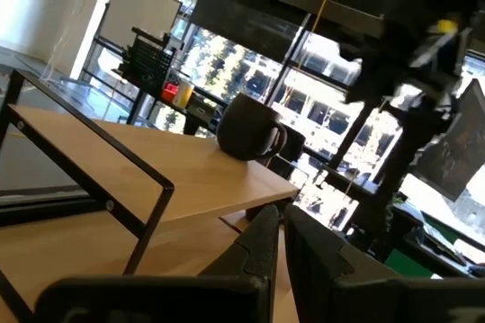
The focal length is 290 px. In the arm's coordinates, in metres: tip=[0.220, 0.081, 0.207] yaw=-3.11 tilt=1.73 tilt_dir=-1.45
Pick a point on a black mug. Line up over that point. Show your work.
Black mug: at (250, 127)
Spot straight below the gripper: below the picture
Offset right in the picture ≈ -0.022 m
Offset up in the picture ≈ 0.397 m
Picture right, in the arm's axes = (cos(yaw), sin(yaw)) = (cos(-3.11), sin(-3.11)) = (-1.000, -0.032)
Picture up, in the arm's axes = (-sin(yaw), cos(yaw)) = (0.032, -1.000)
Move = offset right × picture right + offset up × picture up = -0.022 × (-1.000, -0.032) + 0.397 × (0.032, -1.000) = (0.035, -0.396) m
New position = tip + move = (0.220, 0.081) + (0.035, -0.396) = (0.255, -0.315) m
Distance to move = √(0.035² + (-0.396)²) = 0.398 m
Already lined up (within 0.02 m)? 0.398 ≥ 0.02, so no
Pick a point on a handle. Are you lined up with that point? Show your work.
Handle: at (282, 134)
Spot straight below the gripper: below the picture
Offset right in the picture ≈ 0.033 m
Offset up in the picture ≈ 0.422 m
Picture right, in the arm's axes = (cos(yaw), sin(yaw)) = (cos(-3.11), sin(-3.11)) = (-1.000, -0.032)
Picture up, in the arm's axes = (-sin(yaw), cos(yaw)) = (0.032, -1.000)
Move = offset right × picture right + offset up × picture up = 0.033 × (-1.000, -0.032) + 0.422 × (0.032, -1.000) = (-0.019, -0.423) m
New position = tip + move = (0.220, 0.081) + (-0.019, -0.423) = (0.201, -0.342) m
Distance to move = √((-0.019)² + (-0.423)²) = 0.423 m
Lined up (within 0.02 m)? 0.423 ≥ 0.02, so no
